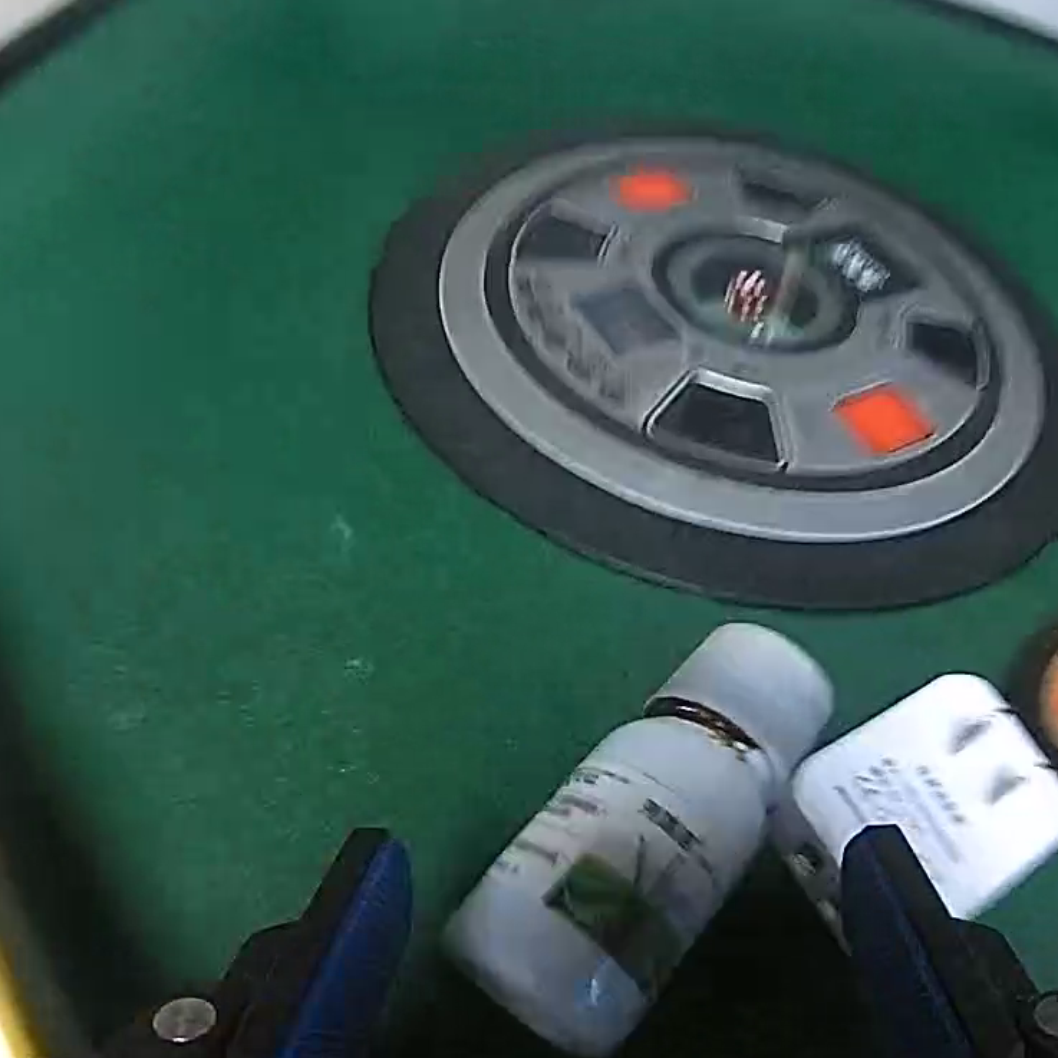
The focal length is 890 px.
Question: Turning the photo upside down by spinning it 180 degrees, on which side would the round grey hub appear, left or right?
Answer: left

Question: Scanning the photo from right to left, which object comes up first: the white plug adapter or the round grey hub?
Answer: the white plug adapter

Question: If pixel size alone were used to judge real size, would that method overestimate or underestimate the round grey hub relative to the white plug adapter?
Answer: underestimate

